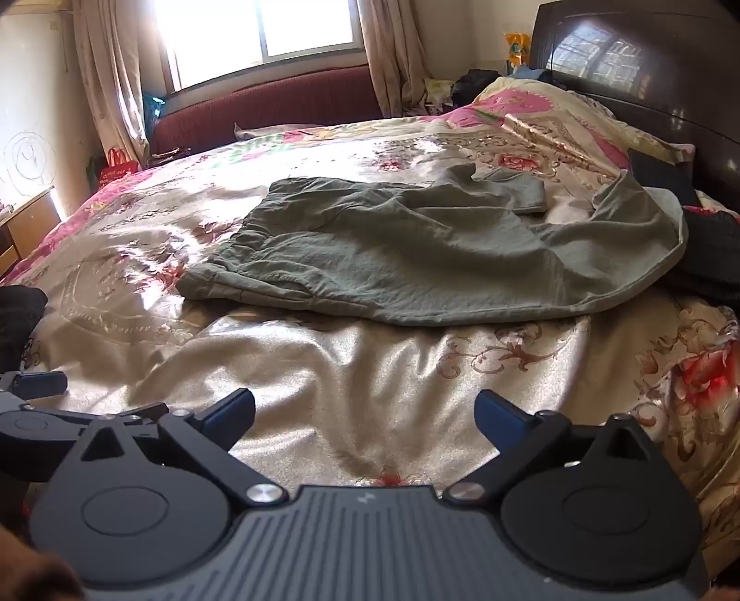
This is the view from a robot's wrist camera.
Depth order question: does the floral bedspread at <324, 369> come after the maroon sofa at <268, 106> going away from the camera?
No.
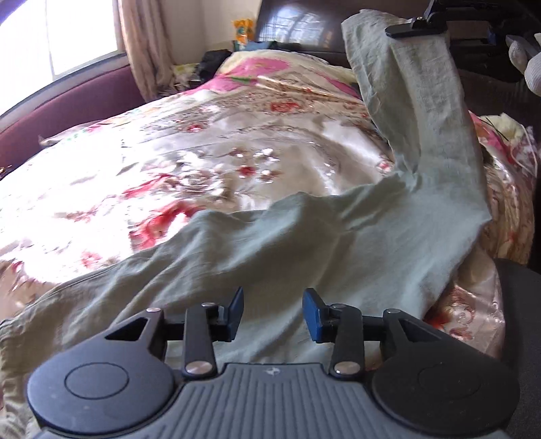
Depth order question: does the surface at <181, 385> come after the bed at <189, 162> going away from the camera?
No.
